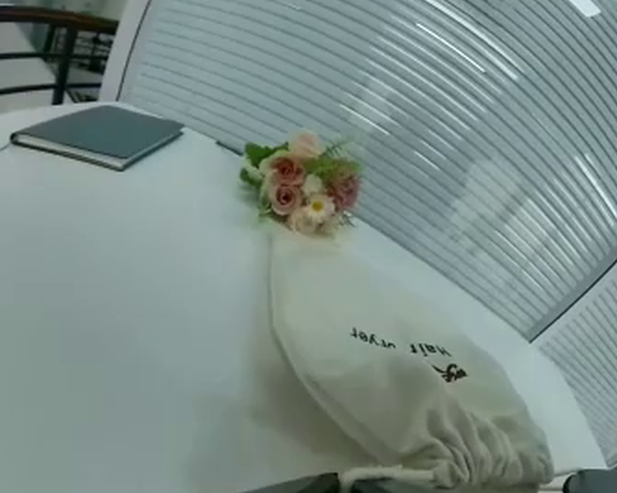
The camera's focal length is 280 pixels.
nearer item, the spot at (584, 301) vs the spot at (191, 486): The spot at (191, 486).
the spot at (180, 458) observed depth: 9.1 centimetres.
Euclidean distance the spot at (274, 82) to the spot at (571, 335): 86.1 centimetres.
